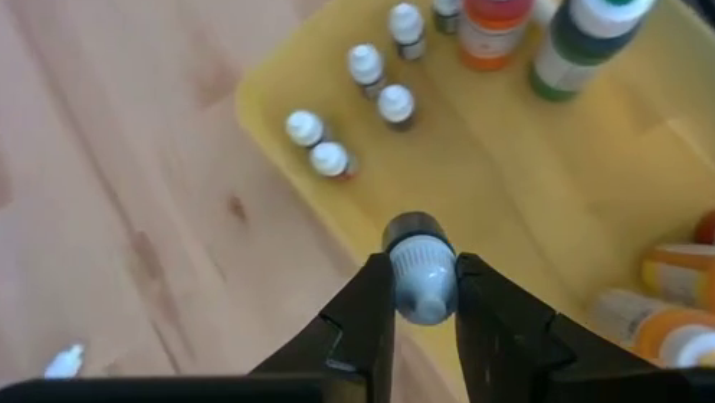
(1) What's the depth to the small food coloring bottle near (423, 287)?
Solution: 9.6 cm
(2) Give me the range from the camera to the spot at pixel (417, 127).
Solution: 28.1 cm
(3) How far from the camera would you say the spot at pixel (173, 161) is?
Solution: 30.8 cm
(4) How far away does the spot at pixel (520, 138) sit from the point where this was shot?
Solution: 26.9 cm
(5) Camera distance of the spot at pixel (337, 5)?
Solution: 29.2 cm
